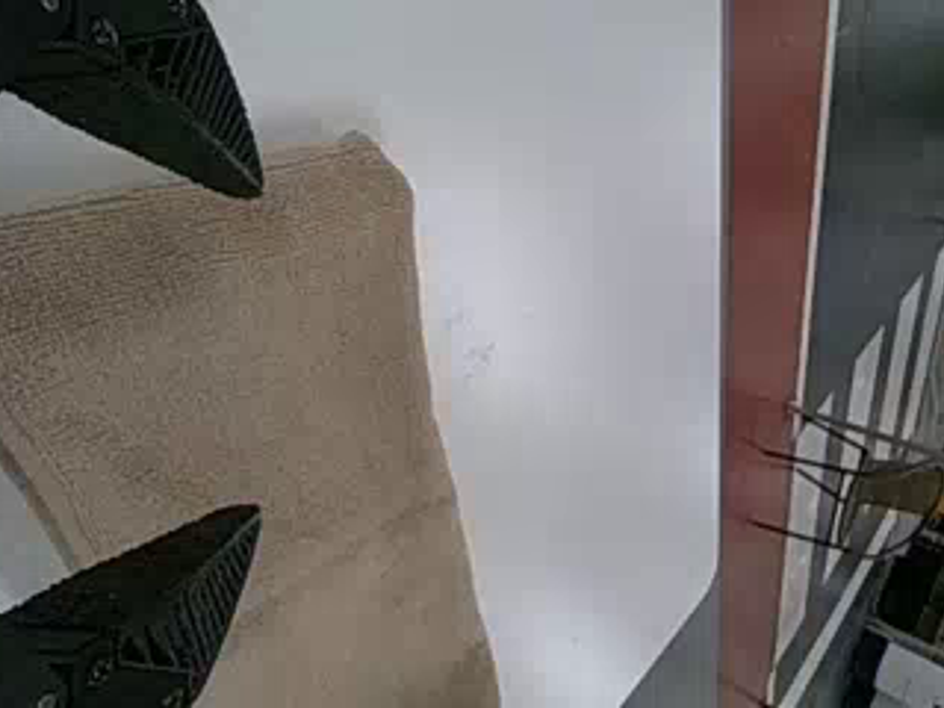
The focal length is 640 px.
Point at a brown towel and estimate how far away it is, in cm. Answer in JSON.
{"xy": [205, 367], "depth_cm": 24.3}
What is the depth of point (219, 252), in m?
0.235
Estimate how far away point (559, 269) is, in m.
0.415
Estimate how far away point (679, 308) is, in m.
0.546
